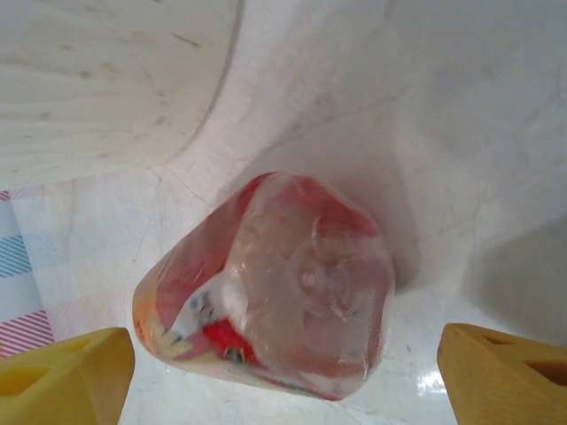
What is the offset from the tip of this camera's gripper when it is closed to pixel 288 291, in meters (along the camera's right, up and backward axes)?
(0.001, 0.016, 0.008)

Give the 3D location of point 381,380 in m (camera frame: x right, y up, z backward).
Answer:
(0.038, -0.062, -0.129)

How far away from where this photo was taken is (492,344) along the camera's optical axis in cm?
7.6

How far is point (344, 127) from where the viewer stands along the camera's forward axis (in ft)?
0.40

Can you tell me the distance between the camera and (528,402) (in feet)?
0.20

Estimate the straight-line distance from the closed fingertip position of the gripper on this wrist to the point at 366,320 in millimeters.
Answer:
23

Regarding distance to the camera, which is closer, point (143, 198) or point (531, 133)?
point (531, 133)

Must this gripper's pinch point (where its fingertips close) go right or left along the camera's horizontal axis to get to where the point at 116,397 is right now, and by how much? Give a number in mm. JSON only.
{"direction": "left", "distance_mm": 42}

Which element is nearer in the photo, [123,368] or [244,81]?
[123,368]

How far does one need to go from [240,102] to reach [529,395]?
0.465ft

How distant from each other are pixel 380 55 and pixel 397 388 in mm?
114

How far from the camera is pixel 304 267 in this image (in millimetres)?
88

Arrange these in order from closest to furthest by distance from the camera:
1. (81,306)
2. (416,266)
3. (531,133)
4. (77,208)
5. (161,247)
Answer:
(531,133) < (416,266) < (161,247) < (77,208) < (81,306)

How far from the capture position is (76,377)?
0.07m

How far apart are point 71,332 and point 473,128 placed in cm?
61.9

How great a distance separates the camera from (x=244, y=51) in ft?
0.49

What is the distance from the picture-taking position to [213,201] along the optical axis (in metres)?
0.19

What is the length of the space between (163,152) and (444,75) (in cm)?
14.2

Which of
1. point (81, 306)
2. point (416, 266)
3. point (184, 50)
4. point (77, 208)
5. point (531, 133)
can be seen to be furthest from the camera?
point (81, 306)

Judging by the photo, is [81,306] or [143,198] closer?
[143,198]

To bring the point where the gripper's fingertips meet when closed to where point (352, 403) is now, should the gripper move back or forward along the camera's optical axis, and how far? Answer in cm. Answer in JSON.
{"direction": "forward", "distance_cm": 5.0}

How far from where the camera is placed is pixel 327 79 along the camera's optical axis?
4.80 inches

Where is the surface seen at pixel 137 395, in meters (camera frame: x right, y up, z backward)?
(-0.145, -0.186, -0.353)

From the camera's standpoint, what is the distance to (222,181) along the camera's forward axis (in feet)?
0.59

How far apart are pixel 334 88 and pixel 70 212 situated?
1.281ft

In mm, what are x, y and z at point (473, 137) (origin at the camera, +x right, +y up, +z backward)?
(52, 20, -93)

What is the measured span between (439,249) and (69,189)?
40.5 centimetres
